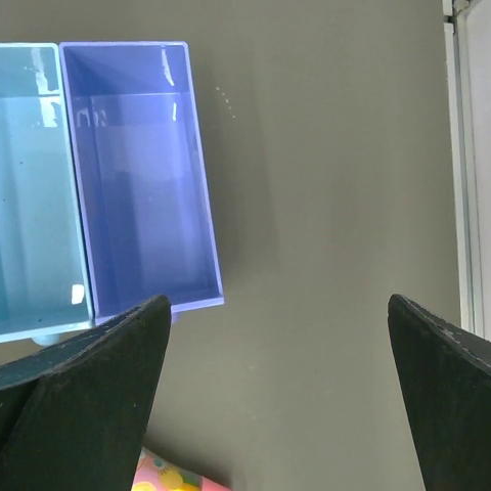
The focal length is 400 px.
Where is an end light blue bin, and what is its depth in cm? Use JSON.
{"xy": [24, 271], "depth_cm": 28.6}
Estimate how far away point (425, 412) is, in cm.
11.0
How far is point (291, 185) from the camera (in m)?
0.34
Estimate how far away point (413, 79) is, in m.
0.37
